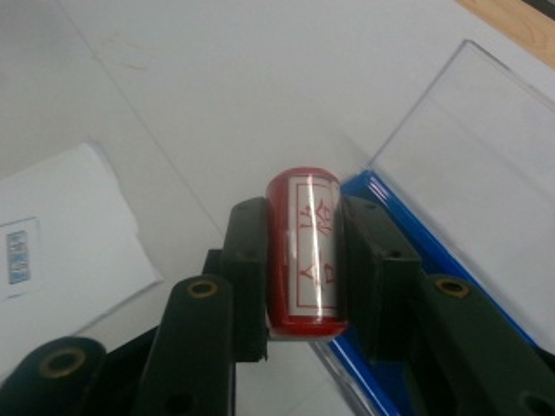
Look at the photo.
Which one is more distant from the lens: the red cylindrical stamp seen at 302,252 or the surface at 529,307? The surface at 529,307
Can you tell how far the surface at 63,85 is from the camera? 26.1 cm
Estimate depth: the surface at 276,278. 8.8 cm
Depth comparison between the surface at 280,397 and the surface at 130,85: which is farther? The surface at 130,85
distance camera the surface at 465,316 6.2 cm
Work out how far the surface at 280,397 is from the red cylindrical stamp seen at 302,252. 11.8 cm
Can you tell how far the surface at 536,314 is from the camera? 20.7 cm
